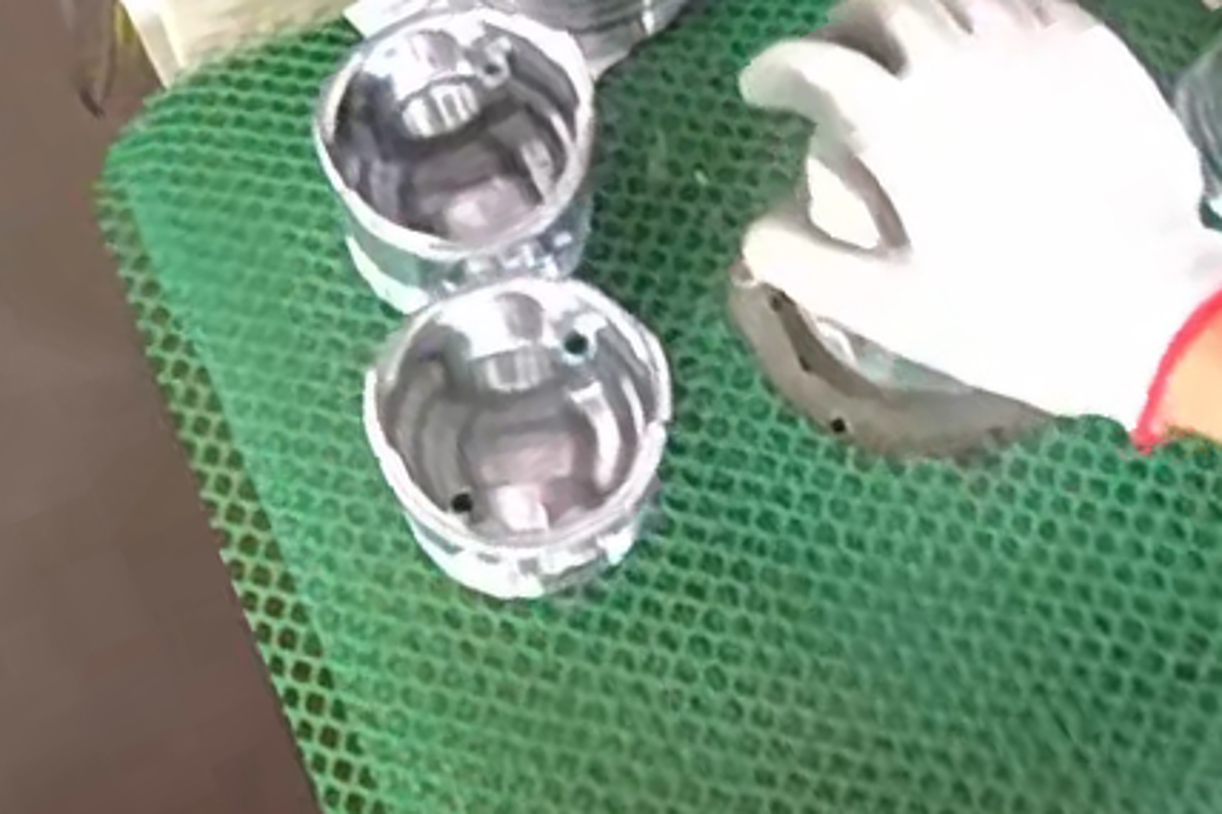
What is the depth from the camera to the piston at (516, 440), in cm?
53.8
